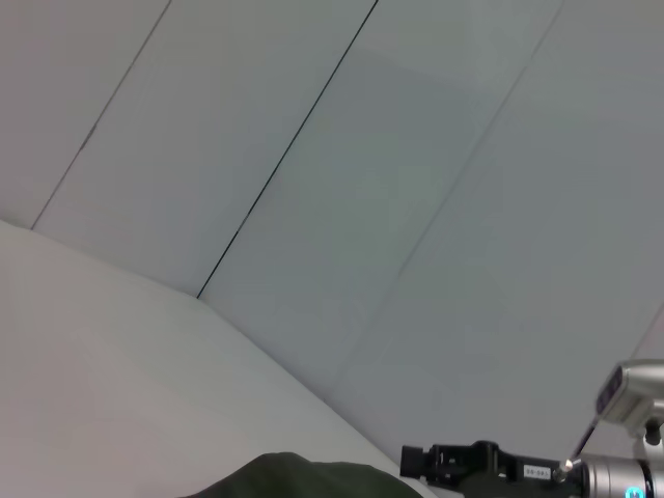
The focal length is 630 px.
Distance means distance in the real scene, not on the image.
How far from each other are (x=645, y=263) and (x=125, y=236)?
2.790 feet

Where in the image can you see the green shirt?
(302, 479)

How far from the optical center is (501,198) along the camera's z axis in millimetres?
1056

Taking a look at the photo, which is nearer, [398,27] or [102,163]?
[102,163]

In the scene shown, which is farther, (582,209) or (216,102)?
(216,102)

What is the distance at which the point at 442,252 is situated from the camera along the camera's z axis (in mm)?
1079

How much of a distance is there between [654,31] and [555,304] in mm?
475

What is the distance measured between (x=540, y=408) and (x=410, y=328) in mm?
245

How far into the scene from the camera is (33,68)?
0.932 meters

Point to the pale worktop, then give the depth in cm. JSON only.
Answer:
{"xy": [104, 352], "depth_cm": 67.0}

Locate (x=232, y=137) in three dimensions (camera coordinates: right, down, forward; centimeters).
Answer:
(-18.0, -22.6, 123.1)

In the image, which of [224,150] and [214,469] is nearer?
[214,469]

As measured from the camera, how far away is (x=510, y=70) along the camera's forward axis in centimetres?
113.7

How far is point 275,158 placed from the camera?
133.3 centimetres

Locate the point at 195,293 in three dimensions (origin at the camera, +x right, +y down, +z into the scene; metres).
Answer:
(-0.271, 0.083, 1.321)

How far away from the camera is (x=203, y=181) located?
1.225 metres

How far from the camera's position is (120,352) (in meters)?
0.703

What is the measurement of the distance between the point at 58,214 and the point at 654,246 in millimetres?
910

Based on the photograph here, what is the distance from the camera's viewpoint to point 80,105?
1.000 m
